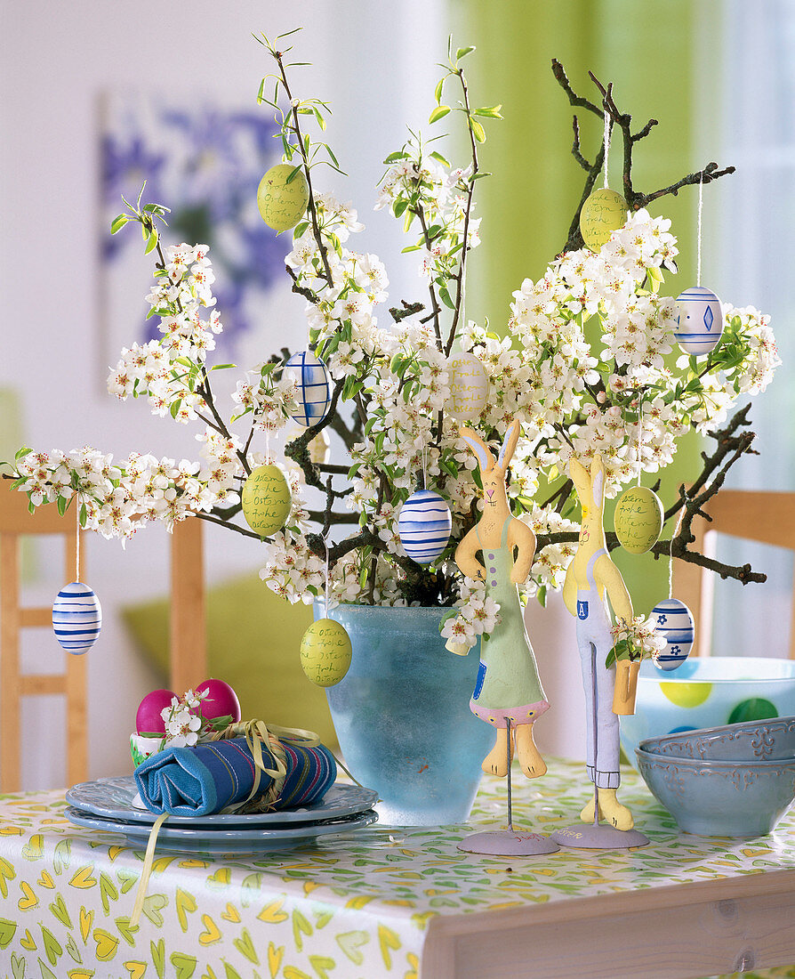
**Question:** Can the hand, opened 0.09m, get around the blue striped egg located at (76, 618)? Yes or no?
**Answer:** yes

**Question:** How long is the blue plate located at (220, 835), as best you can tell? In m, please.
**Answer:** Probably 0.22m.

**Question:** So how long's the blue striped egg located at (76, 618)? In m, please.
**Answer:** around 0.06m

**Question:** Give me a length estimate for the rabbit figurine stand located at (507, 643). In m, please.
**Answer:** It's 0.31m long.

